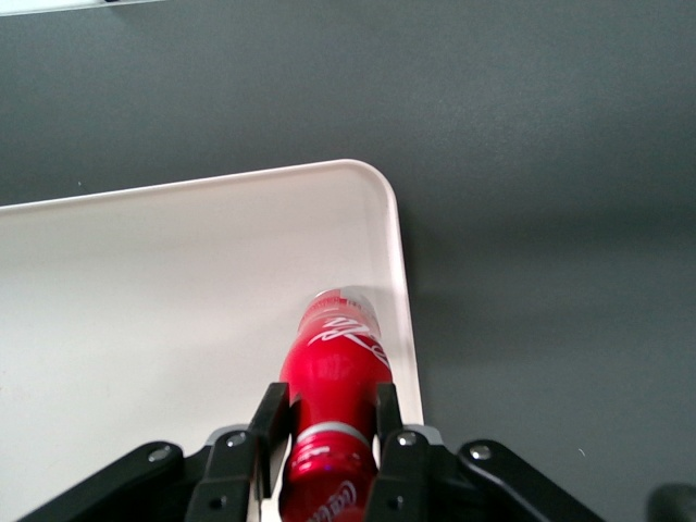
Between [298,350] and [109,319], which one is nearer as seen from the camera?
[298,350]

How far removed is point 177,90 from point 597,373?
0.367 metres

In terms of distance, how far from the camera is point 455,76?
293mm

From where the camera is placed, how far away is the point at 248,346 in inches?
11.76

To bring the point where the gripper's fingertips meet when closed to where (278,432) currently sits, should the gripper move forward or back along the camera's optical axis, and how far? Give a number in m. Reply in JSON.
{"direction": "back", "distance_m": 0.023}

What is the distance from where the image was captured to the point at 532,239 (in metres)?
0.302

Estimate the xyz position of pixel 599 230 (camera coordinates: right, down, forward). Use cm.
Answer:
(18.0, -2.3, 30.3)

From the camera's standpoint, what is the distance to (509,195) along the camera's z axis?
299mm

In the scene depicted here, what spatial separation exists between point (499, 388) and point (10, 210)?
14.55 inches

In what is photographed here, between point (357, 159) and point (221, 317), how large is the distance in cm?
14.7

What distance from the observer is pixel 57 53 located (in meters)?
0.285

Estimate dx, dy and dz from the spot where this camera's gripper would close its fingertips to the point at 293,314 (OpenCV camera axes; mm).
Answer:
(-33, -16, 143)

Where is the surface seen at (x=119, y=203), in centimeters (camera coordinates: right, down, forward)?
(-16.2, -4.0, 28.8)

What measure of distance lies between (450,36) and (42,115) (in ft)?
0.946

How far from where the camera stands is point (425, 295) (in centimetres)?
30.3

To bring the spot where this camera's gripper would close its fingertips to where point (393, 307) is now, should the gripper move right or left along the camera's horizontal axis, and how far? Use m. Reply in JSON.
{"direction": "right", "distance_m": 0.038}

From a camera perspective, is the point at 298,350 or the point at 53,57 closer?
the point at 298,350

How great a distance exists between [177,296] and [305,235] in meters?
0.099

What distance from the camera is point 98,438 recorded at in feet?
0.982

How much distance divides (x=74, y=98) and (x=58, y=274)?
0.123 m

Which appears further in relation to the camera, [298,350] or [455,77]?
[455,77]

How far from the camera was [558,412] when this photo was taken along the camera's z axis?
313 mm

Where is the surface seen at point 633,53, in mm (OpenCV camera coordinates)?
(199, -148, 295)

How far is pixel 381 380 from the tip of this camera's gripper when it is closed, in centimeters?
2.2

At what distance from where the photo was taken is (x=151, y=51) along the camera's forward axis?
28.7cm
